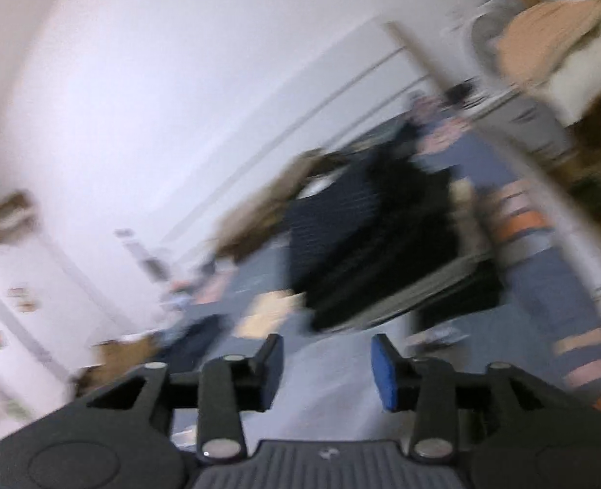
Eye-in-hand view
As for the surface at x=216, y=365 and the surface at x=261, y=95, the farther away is the surface at x=261, y=95.
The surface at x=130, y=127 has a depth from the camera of 173 cm.
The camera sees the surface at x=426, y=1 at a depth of 112 cm.
